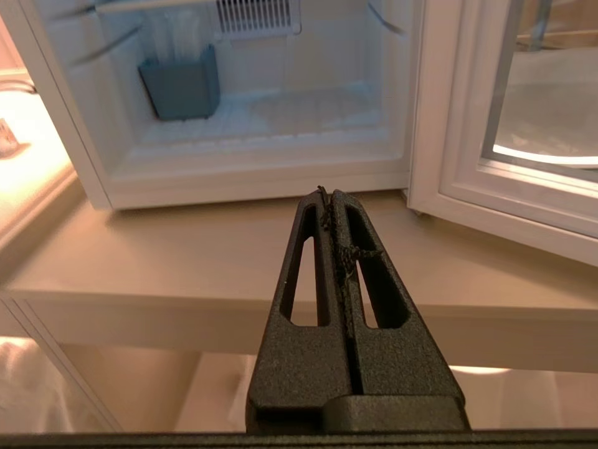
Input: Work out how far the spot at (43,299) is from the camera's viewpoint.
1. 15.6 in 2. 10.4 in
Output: 1
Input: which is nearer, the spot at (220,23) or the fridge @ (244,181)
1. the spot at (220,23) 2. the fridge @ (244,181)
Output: 2
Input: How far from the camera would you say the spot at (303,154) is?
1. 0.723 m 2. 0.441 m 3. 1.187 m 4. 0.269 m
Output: 2
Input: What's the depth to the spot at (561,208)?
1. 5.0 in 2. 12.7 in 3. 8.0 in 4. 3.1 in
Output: 2
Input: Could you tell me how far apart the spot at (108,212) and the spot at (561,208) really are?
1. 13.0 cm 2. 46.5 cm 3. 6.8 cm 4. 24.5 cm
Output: 2
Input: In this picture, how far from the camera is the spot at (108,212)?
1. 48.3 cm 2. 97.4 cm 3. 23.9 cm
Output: 1
